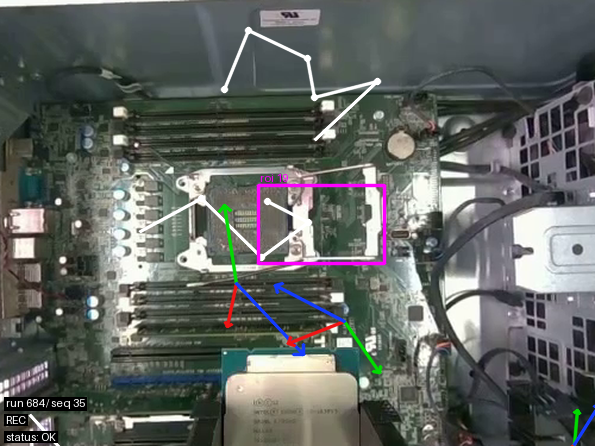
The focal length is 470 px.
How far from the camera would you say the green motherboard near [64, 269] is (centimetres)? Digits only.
32.2
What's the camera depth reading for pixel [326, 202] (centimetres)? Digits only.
35.0
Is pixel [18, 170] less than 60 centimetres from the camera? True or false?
True
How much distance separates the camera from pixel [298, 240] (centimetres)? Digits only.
34.1
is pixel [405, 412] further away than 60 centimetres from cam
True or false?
False
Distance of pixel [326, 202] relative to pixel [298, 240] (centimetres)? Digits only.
3.6
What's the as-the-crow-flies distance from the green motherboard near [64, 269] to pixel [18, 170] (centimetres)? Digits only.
7.8
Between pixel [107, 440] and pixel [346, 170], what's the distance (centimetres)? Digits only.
26.4
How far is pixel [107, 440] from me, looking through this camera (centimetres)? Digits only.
32.6
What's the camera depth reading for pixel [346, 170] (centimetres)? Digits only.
35.3
